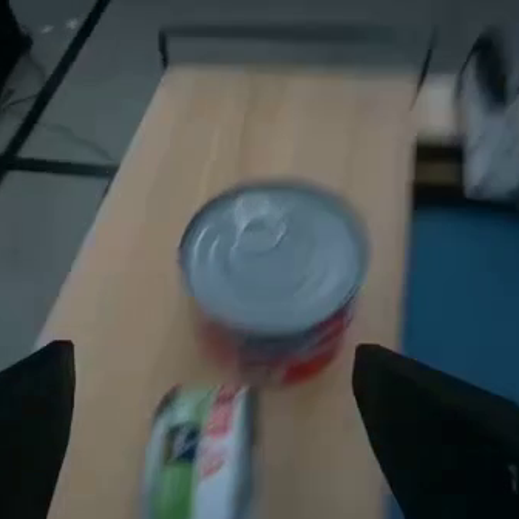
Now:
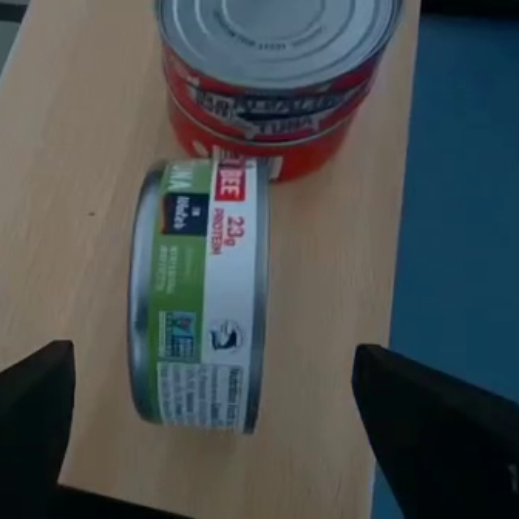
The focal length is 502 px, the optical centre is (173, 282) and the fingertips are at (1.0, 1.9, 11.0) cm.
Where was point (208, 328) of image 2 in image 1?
out of view
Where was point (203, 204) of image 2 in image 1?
[195, 438]
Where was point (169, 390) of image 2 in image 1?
out of view
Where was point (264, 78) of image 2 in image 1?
[261, 322]
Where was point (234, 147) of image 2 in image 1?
[242, 360]
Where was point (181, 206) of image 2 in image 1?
[182, 436]
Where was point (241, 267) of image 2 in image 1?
[219, 494]
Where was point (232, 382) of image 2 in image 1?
out of view
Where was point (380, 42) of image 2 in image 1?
[350, 293]
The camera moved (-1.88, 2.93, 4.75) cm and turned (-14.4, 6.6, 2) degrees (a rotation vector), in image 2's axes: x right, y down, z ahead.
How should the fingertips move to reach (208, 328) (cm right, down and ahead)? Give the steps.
Match in image 1: out of view, so can't triangulate
Depth by eye ≈ 12.3 cm
Right of the camera = (x - centre x) * depth / focal length = (208 - 173) * 12.3 / 502 = 0.9 cm
Down from the camera = (y - centre y) * depth / focal length = (328 - 282) * 12.3 / 502 = 1.1 cm
From the fingertips = (right, down, depth) - fingertips = (0.9, 1.1, 12.3) - (1.0, 1.9, 11.0) = (-0.1, -0.8, 1.3) cm
Is that point where the fingertips would close? no
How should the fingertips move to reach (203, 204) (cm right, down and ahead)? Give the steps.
Match in image 1: (195, 438)
Lens distortion: small
With the camera's turn undone = (195, 438) rotated by (14.4, -6.6, -2) degrees = (140, 307)
Parallax in y = 307 - 204 = 103 px
Pixels from centre = 307 - 282 = 25 px
Depth = (focal length * move down - pixels from centre * move ahead) / parallax = (502 * 2.93 - 25 * 4.75) / 103 = (1470.86 - 118.75) / 103 = 1352.11 / 103 = 13.1 cm
Right of the camera = (x - centre x) * depth / focal length = (203 - 173) * 13.1 / 502 = 0.8 cm
Down from the camera = (y - centre y) * depth / focal length = (204 - 282) * 13.1 / 502 = -2.0 cm
From the fingertips = (right, down, depth) - fingertips = (0.8, -2.0, 13.1) - (1.0, 1.9, 11.0) = (-0.2, -3.9, 2.1) cm
Is that point where the fingertips would close? no
